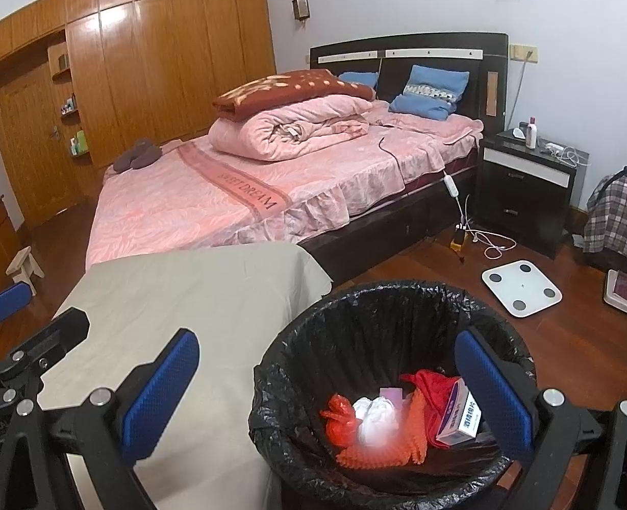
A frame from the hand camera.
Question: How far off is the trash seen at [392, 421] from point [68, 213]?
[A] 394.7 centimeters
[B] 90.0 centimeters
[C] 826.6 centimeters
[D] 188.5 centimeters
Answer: A

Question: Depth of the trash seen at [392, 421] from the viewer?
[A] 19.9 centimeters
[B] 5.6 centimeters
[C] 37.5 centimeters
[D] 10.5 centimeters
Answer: C

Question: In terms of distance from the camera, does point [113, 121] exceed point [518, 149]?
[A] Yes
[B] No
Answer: A

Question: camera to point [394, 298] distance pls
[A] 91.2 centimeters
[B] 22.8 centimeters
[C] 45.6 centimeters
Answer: C

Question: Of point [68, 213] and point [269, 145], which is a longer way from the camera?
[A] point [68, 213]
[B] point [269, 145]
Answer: A

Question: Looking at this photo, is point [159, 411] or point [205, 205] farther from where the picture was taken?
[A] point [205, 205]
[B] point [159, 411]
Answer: A

